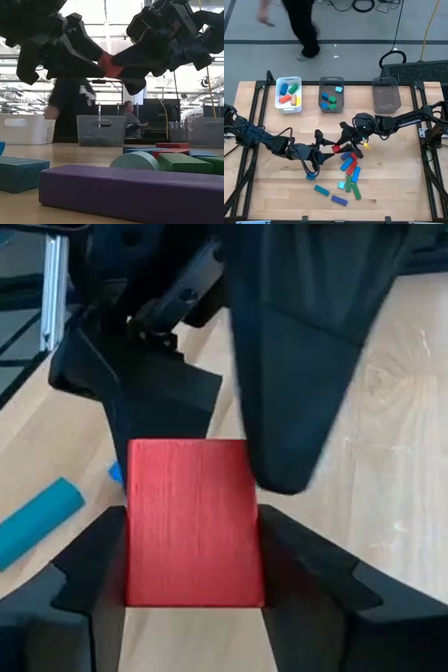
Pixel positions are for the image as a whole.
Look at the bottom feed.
Is the spot at column 7, row 402 further away from the camera than the spot at column 237, row 357?
yes
Please tell me the depth of the spot at column 90, row 443 as seen from the camera. Answer in cm. Number only.
35.0
When you look at this picture and think about how far things are from the camera, which would you say is nearer, the spot at column 24, row 436 or the spot at column 230, row 590?
spot at column 230, row 590
Quick one: depth of the red block at column 192, row 524 (cm)? Number only.
9.9
From this vantage point, how far off is the spot at column 436, row 428 (cm)? Number only.
30.7
how far away is the spot at column 202, row 594 from the camera in this shot
Answer in cm. Number only.
9.4
